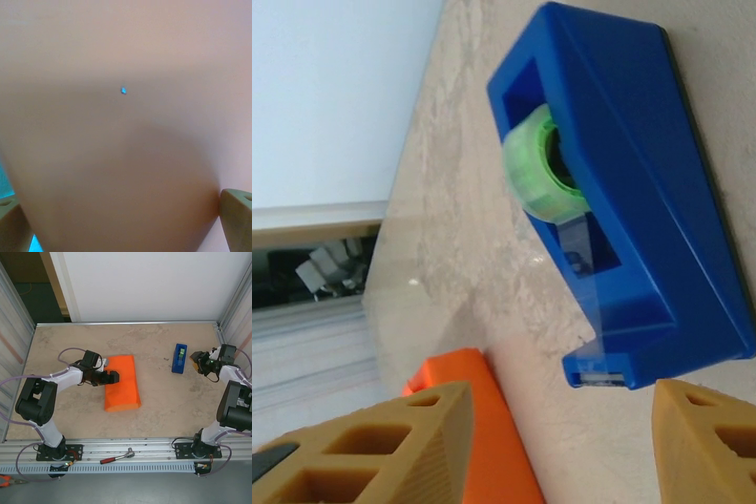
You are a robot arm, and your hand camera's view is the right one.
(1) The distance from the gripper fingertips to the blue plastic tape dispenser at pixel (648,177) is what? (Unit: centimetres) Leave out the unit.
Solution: 9
